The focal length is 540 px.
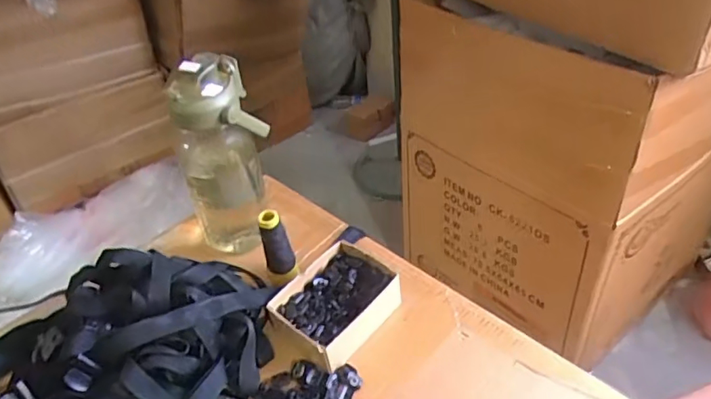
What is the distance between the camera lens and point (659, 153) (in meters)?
1.025

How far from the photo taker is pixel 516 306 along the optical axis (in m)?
1.387

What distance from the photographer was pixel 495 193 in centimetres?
124.4

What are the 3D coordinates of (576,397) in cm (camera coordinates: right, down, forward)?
(22.1, 19.8, 53.7)

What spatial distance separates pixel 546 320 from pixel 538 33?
683 mm

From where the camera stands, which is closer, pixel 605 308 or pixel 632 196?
pixel 632 196

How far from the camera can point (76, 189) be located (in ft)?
6.127

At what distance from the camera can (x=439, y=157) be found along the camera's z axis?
1.335 metres

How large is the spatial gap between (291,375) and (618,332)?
3.951 feet

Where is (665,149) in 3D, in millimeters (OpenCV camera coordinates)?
(597, -96, 1034)

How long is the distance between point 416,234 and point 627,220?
61.6 centimetres

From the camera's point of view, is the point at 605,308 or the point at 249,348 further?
the point at 605,308

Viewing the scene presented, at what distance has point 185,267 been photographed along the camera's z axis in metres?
0.561

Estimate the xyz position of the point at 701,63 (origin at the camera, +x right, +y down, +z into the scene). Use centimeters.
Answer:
(56.3, -22.1, 87.4)

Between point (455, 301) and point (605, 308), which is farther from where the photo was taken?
point (605, 308)

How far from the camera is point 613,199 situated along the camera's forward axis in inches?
40.69

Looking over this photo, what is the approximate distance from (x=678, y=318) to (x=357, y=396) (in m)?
1.404

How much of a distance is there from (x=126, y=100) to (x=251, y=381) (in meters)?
1.511

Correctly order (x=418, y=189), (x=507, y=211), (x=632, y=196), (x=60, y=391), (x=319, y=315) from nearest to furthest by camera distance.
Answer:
(x=60, y=391) < (x=319, y=315) < (x=632, y=196) < (x=507, y=211) < (x=418, y=189)

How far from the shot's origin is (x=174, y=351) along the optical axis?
533 mm

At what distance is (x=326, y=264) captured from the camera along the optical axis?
646mm

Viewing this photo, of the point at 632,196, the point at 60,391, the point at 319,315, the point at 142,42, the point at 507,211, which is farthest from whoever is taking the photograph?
the point at 142,42

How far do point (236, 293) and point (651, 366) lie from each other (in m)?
1.372
